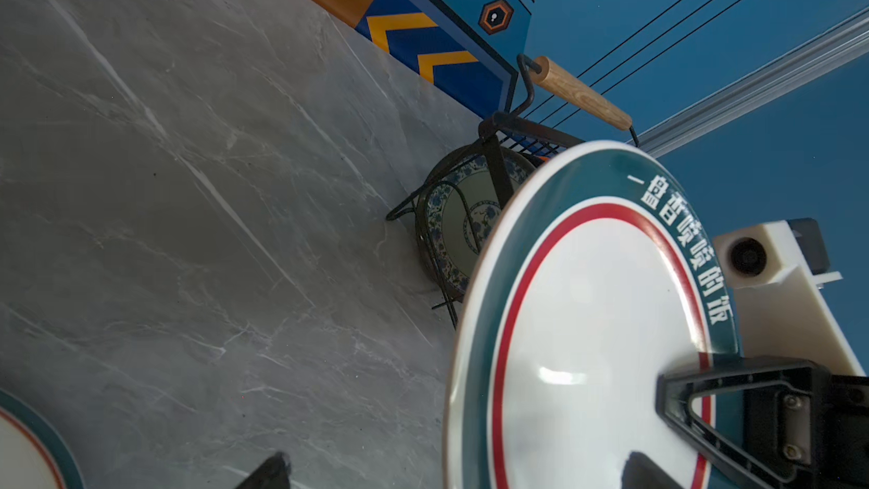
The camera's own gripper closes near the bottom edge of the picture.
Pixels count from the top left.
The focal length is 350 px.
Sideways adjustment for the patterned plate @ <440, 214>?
Left: 1.4 centimetres.
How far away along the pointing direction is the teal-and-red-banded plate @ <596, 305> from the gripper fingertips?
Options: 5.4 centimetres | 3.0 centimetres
5.4 centimetres
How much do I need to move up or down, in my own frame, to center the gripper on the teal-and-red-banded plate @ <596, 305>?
Up: 1.7 centimetres.
